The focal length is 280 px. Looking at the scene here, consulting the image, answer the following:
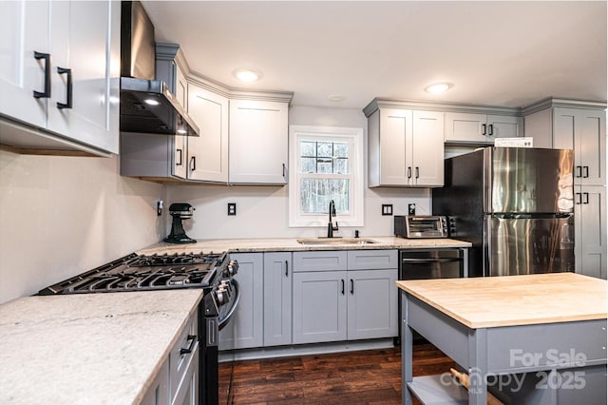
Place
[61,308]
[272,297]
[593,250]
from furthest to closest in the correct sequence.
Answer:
[593,250], [272,297], [61,308]

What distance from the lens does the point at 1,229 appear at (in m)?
0.94

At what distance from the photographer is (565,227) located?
246 cm

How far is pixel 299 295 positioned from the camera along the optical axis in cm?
227

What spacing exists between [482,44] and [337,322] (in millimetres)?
2276

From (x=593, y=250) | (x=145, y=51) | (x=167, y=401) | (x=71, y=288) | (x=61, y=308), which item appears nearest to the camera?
(x=167, y=401)

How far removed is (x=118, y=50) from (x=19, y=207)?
0.69 m

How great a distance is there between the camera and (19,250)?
39.9 inches

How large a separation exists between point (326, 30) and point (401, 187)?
187cm

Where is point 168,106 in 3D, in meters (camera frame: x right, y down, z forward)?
(-0.66, -0.46, 1.35)

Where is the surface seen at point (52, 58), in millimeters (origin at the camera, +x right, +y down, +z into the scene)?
(-638, -365, 706)

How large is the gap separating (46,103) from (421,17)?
5.81 ft

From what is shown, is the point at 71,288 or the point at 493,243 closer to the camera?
the point at 71,288

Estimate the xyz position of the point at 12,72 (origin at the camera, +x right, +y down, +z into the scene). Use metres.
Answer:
(-0.62, -0.27, 0.59)

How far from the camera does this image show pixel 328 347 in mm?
2365

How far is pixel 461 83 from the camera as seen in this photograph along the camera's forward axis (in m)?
2.39

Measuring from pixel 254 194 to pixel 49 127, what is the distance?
2.14 metres

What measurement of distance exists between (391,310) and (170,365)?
6.62 ft

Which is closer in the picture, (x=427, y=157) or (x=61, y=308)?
(x=61, y=308)

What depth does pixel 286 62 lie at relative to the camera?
205cm

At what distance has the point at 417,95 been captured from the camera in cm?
266

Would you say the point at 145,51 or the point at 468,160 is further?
the point at 468,160

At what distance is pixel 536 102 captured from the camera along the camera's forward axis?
281cm
